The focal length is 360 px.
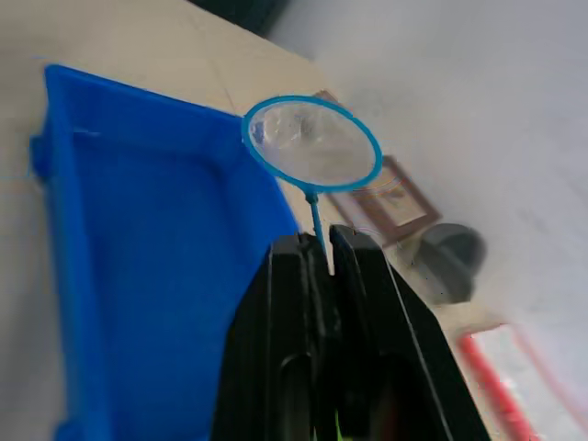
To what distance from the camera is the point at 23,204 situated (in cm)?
25.7

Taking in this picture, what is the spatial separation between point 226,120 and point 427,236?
1.191ft

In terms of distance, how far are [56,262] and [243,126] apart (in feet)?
0.573

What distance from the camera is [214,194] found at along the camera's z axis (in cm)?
36.3

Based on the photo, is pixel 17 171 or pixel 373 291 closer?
pixel 373 291

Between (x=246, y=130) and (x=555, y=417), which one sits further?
(x=555, y=417)

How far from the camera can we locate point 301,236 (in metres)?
0.084

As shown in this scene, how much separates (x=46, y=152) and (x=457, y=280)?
1.704ft

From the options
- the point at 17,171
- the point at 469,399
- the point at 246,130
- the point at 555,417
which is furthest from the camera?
the point at 555,417

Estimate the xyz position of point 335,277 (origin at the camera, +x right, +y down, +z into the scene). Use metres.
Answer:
(0.009, 0.013, 0.078)

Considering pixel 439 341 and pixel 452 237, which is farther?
pixel 452 237

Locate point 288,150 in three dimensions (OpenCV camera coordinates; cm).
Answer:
(-0.2, -3.3, 17.5)

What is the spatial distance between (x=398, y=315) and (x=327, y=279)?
1.5 centimetres

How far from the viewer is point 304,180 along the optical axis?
163mm

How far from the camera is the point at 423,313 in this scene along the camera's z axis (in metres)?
0.064

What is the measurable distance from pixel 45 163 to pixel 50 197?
2.6cm

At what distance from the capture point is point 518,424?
43.1 cm

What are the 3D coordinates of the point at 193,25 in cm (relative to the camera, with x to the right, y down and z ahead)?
(-17.2, -33.0, 61.1)

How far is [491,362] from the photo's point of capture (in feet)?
1.562

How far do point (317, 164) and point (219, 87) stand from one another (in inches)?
16.16

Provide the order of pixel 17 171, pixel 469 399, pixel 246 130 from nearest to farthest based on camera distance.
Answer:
pixel 469 399 < pixel 246 130 < pixel 17 171

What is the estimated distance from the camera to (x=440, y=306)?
50.3 cm

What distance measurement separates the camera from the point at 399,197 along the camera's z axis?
0.573 metres
